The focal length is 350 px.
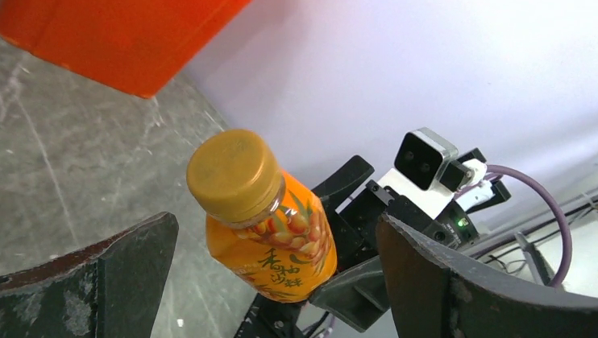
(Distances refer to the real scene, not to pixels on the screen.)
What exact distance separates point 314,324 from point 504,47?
1.985 feet

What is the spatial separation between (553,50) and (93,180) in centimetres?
77.2

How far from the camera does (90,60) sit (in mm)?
503

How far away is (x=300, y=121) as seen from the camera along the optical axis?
2.613 feet

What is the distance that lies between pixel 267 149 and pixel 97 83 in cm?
50.4

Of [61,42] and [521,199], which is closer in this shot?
[61,42]

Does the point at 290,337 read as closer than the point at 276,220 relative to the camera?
No

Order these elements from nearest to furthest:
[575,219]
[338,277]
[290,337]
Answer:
1. [338,277]
2. [290,337]
3. [575,219]

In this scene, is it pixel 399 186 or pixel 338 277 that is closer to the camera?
pixel 338 277

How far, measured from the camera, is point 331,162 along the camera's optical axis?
812 mm

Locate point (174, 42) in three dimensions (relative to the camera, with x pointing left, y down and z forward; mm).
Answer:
(188, -191, 522)

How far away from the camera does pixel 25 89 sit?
0.429 meters

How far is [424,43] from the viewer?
67.7 cm

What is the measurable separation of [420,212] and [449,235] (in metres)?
0.030

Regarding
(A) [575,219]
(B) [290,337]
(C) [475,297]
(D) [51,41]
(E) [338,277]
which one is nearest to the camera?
(C) [475,297]

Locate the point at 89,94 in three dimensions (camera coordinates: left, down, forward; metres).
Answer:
(0.313, -0.111, 0.509)

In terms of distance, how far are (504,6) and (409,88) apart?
20.6 centimetres

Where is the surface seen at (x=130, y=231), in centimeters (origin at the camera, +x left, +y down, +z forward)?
(5.6, 2.1, 11.4)

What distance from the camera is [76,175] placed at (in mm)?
417

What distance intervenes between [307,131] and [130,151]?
15.76 inches

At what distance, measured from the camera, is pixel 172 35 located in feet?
1.682

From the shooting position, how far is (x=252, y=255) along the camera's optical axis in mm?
176

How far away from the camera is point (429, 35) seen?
2.197 ft
